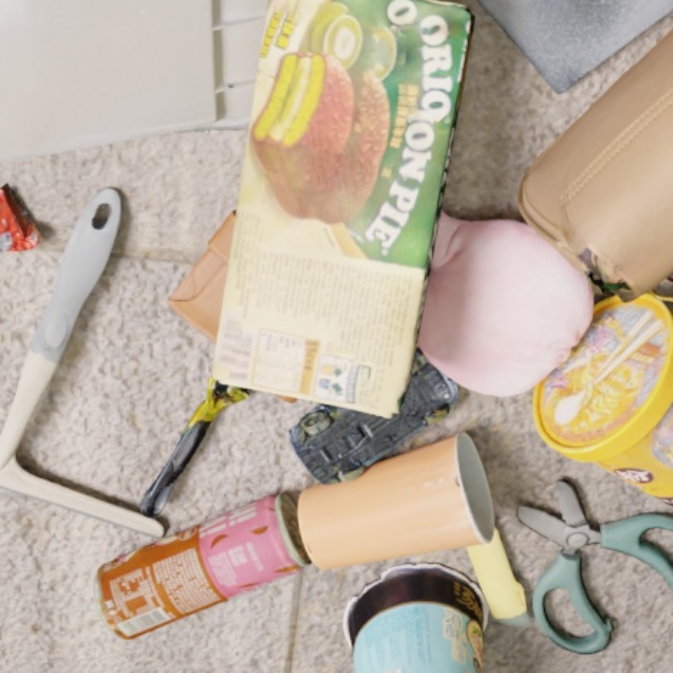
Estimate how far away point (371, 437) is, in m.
0.881
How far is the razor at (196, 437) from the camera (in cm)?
89.6
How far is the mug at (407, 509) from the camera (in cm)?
91.3
